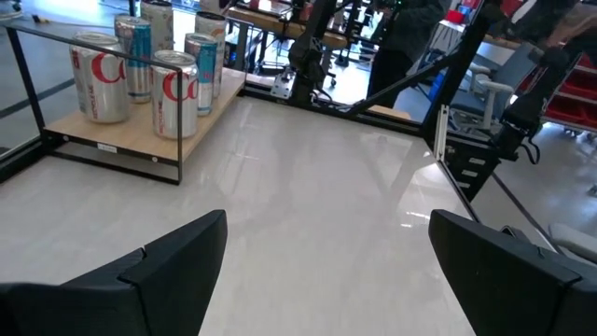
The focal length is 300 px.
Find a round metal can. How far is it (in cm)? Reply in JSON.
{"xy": [200, 42], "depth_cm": 49.2}
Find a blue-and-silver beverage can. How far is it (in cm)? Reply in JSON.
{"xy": [131, 27], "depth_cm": 47.7}
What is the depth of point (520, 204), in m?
2.36
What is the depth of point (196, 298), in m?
0.08
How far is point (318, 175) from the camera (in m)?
0.60
